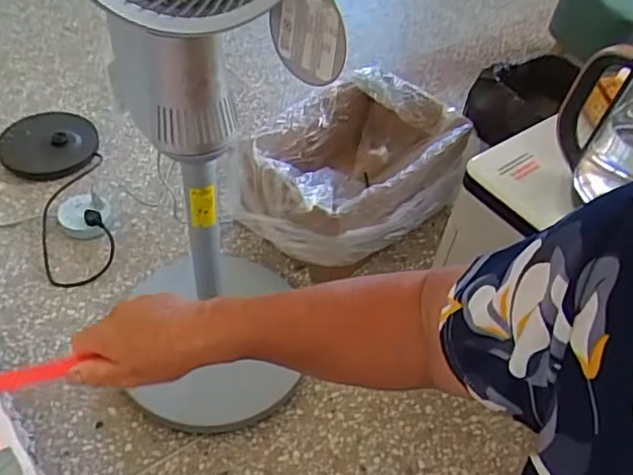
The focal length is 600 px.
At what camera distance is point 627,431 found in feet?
0.835

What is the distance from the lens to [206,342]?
45.1cm

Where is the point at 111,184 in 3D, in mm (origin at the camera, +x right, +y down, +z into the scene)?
(-428, -110, 1262)

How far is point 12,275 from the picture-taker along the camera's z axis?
43.75 inches

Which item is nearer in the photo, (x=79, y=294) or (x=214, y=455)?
(x=214, y=455)

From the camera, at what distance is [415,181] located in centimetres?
106.9

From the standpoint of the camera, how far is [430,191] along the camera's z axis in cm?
109.8

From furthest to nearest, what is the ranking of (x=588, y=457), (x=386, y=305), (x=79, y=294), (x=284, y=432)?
(x=79, y=294)
(x=284, y=432)
(x=386, y=305)
(x=588, y=457)

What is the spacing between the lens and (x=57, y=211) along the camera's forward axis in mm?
1174

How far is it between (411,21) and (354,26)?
0.563 feet

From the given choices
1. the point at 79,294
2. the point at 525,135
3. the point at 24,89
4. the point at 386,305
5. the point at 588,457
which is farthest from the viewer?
the point at 24,89

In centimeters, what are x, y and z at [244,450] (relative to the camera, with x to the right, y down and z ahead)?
(-11.1, 32.7, 92.7)

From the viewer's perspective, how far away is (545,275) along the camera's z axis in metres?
0.313

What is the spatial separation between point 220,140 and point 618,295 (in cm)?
49.6

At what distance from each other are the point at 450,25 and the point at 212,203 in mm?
1183

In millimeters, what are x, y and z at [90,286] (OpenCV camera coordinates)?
(-416, 91, 1109)

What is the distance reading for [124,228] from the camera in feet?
3.948

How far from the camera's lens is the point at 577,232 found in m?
0.295

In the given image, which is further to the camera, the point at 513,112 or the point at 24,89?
the point at 24,89

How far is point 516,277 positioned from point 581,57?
1.309 meters

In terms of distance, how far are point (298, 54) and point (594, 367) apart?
0.430 meters

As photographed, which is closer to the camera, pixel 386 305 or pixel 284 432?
pixel 386 305

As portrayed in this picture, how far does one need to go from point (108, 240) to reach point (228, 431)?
463mm
